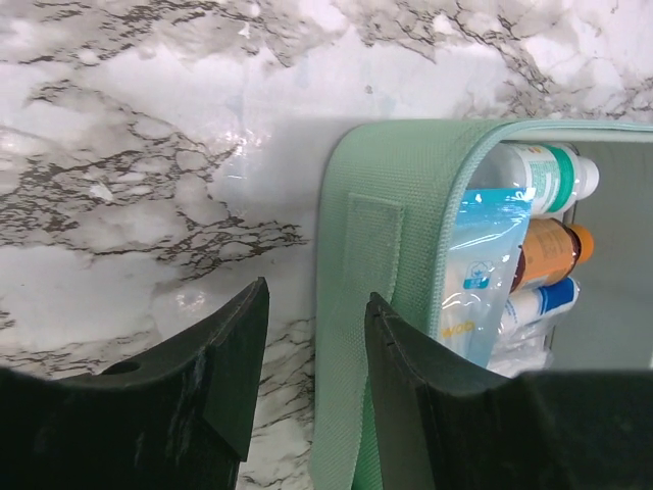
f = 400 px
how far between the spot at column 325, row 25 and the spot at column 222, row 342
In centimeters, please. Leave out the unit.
15.2

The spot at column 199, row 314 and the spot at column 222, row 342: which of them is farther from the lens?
spot at column 199, row 314

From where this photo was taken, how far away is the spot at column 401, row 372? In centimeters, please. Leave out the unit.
7.7

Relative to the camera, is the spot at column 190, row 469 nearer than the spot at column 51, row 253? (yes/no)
yes

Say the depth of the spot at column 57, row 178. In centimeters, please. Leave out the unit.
14.1

